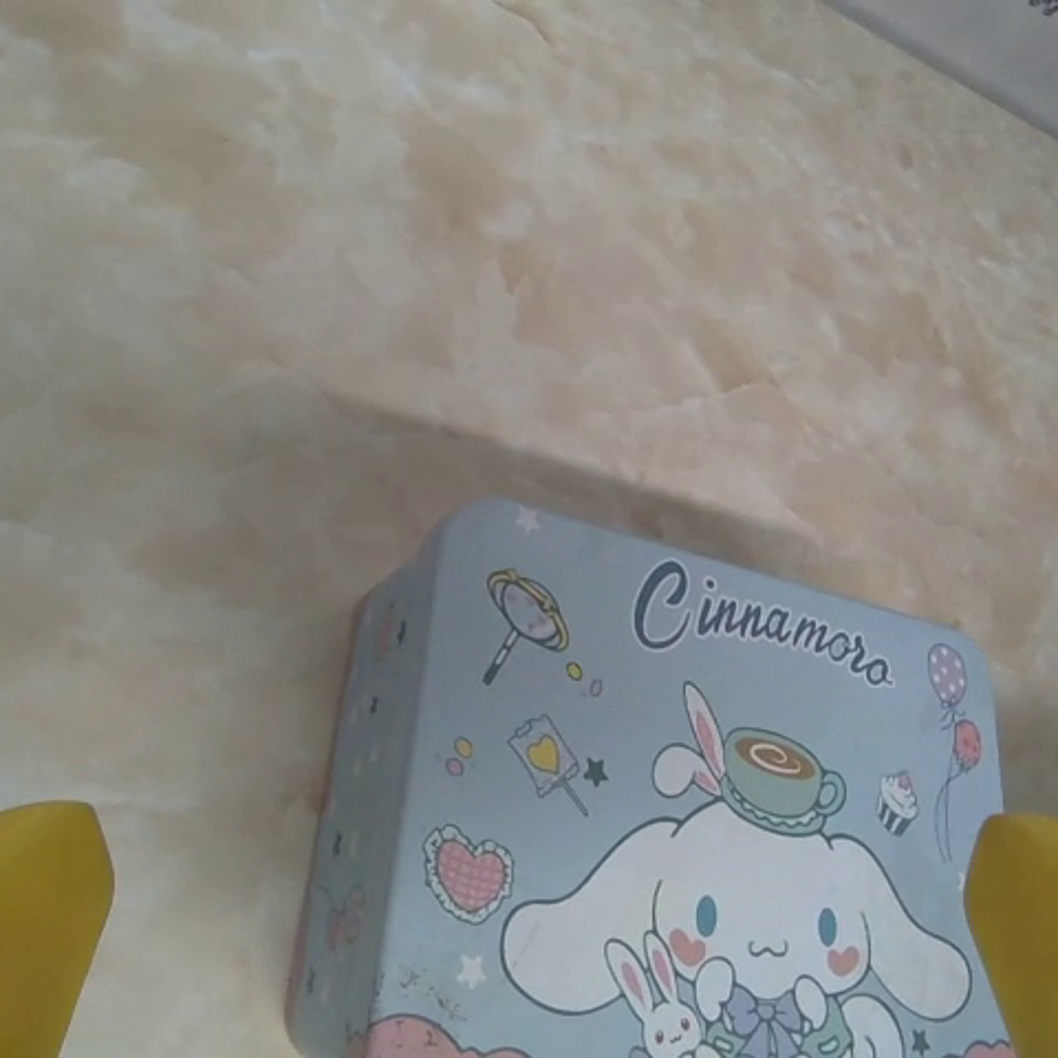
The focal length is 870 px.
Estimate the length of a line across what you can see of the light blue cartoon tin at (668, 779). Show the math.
True size ≈ 18.1 cm
Opposite edges: (333, 779), (999, 779)
Size in pixels = 999 - 333 = 666 px
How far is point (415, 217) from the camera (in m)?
0.300
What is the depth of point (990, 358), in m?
0.439
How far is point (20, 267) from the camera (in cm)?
23.5
